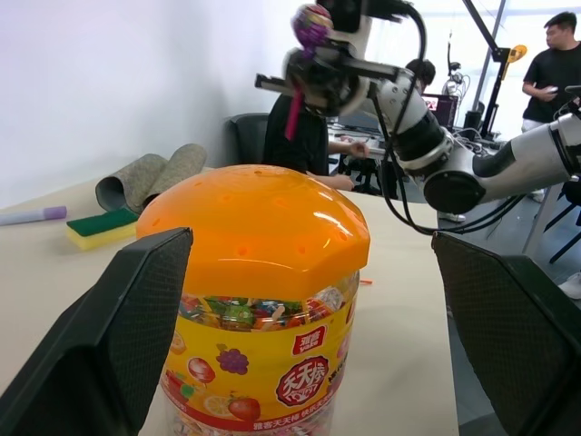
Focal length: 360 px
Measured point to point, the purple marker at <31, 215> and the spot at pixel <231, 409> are 63.9 centimetres apart.
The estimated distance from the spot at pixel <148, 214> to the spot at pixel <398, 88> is 27.0 centimetres.
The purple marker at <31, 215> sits 63.8 centimetres from the camera.
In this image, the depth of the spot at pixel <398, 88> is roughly 34.4 centimetres.
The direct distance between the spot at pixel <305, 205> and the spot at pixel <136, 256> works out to 10.8 centimetres.
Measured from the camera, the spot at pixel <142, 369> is 6.9 centimetres away.
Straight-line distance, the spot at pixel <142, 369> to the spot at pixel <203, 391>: 12.4 centimetres.
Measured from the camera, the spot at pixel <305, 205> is 17.4 centimetres away.
